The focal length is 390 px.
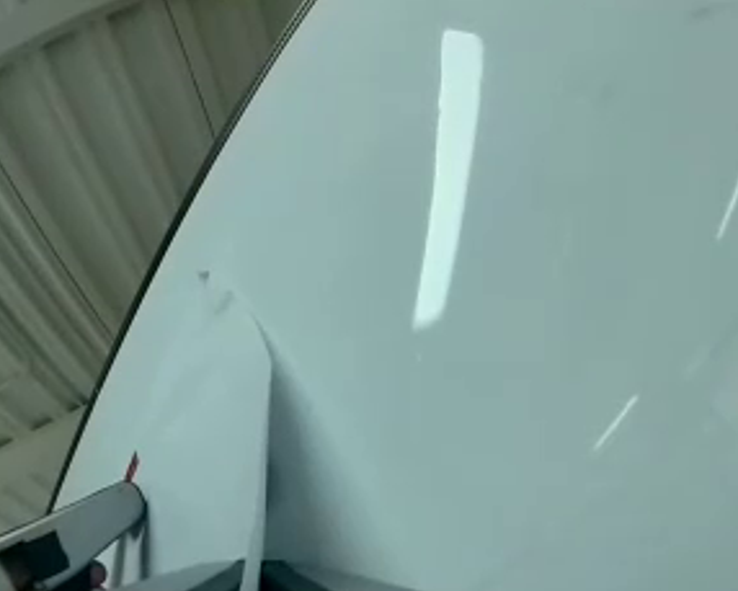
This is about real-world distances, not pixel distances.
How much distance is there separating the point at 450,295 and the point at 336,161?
0.087 meters

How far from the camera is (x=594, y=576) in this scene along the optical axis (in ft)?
0.225

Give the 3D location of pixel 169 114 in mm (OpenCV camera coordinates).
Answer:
(-640, -649, 1189)

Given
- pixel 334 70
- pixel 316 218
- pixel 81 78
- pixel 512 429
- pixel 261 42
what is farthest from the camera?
pixel 261 42

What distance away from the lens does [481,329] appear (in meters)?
0.100

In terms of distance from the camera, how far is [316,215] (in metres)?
0.162

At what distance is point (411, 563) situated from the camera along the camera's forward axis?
88mm

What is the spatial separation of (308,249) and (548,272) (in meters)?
0.092

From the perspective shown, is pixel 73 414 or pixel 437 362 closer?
pixel 437 362

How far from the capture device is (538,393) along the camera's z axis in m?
0.086

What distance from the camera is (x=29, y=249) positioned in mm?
1069

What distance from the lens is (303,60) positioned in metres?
0.226

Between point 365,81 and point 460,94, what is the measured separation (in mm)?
58

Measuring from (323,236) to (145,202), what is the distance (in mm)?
1397

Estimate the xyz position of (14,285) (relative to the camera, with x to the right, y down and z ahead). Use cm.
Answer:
(-128.8, -9.9, 106.9)

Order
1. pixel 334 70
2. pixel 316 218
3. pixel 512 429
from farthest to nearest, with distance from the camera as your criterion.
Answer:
pixel 334 70, pixel 316 218, pixel 512 429

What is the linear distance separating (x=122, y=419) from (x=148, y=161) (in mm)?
1275

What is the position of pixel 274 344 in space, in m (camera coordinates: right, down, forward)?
(-0.036, 0.019, 0.147)

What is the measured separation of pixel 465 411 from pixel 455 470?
15 mm

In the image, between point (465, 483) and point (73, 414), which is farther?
point (73, 414)

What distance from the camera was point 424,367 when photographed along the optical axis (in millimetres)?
106

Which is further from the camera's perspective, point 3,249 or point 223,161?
point 3,249

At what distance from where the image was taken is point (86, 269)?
123.1 cm
